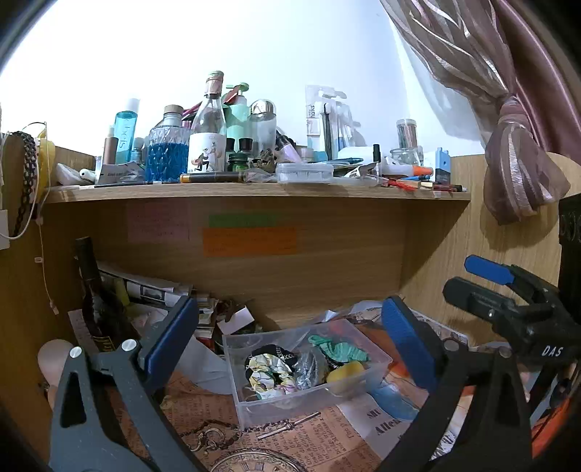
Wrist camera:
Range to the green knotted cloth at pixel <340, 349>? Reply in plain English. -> About 36.5 centimetres.
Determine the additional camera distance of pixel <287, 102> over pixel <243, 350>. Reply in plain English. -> 6.7 centimetres behind.
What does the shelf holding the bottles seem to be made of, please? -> Wood
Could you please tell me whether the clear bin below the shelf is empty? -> No, the bin has cloth items in it.
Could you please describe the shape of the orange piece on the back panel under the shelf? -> It is a rectangle.
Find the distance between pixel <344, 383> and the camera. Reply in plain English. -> I'd estimate 26.9 centimetres.
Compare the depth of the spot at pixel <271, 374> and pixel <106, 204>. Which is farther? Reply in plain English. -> Probably pixel <106, 204>.
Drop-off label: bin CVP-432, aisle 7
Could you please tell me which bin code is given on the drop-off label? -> CVP-432
